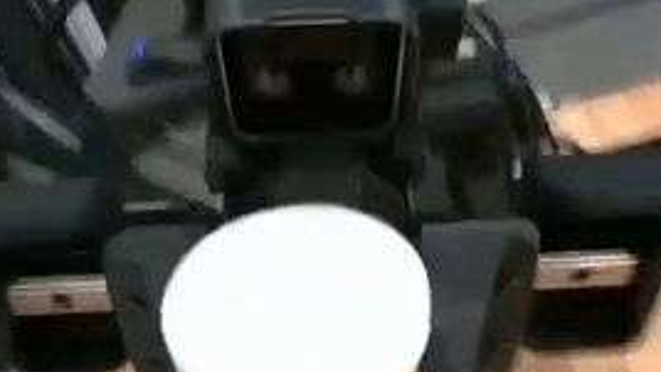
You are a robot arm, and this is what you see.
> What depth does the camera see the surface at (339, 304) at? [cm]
Approximately 13.0 centimetres.
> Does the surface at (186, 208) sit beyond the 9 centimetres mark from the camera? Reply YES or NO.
YES
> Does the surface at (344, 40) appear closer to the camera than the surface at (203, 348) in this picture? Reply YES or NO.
NO
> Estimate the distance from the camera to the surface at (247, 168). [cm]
Depth: 19.5 centimetres.
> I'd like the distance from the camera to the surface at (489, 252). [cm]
I'd estimate 18.7 centimetres.
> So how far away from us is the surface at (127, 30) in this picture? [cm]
I'd estimate 111.2 centimetres.
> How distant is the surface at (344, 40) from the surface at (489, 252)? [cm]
5.9 centimetres or so.
